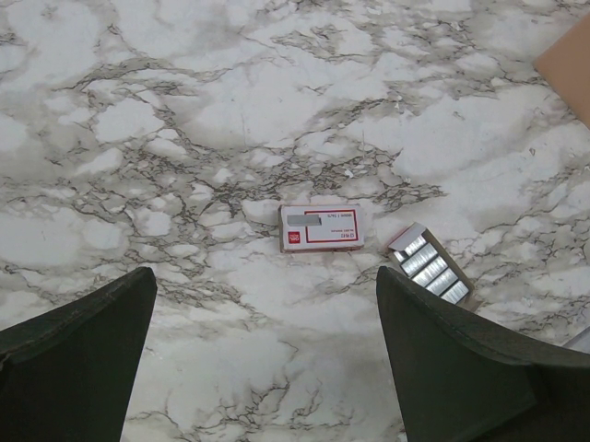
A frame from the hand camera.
What distance is the red-and-white staple box at (322, 226) from the camera at, in millimetres? Digits only.
=> 330
What distance is the spot at (367, 215) from the camera at, in millimetres? Digits only.
=> 354
What distance is the spot at (395, 335) from the camera at, in millimetres? Digits only.
=> 126
What distance is the spot at (448, 321) from the camera at, in millimetres? Digits only.
=> 93
